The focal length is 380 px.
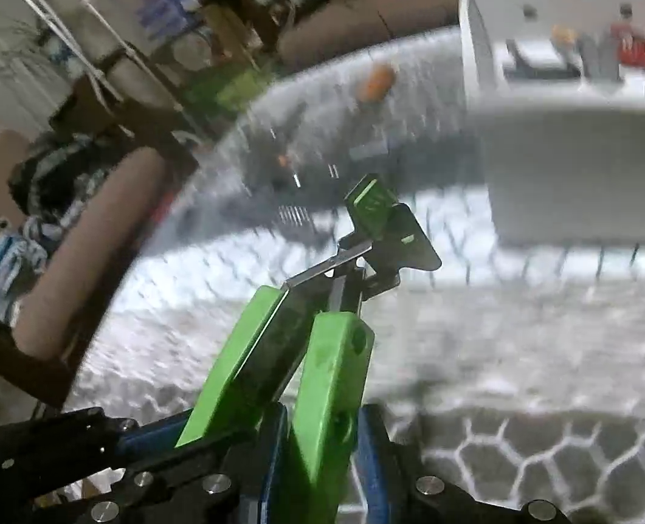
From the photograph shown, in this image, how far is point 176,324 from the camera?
1.242 feet

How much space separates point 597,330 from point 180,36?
2.10 metres

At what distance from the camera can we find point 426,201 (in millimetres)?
312

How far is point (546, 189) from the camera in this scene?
0.19 metres

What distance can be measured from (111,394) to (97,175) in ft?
2.99

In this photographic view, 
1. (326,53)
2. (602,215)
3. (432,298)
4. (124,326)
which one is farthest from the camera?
(326,53)

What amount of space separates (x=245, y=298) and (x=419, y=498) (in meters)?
0.29

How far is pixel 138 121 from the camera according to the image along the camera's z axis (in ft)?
3.36

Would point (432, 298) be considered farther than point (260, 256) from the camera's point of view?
No

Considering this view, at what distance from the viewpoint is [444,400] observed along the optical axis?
0.20m

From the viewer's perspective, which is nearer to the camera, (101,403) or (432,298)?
(432,298)

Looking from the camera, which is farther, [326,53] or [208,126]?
[208,126]

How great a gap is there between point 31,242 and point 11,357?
0.33 metres

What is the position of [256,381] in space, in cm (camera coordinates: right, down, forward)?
(-2.7, 4.8, 14.4)

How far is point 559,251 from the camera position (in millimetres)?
220

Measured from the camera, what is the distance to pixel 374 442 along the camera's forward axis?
9.1cm

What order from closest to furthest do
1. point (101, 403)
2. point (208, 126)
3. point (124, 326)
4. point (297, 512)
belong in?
1. point (297, 512)
2. point (101, 403)
3. point (124, 326)
4. point (208, 126)

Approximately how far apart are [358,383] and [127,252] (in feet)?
3.22

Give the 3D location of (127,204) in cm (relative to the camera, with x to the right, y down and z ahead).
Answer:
(-54.6, -17.7, 95.3)

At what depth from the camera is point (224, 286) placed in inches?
14.79

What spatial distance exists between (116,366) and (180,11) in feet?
6.42

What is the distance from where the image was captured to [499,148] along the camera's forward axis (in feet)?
0.60

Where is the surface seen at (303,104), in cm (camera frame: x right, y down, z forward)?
(-3.1, -27.0, 60.2)
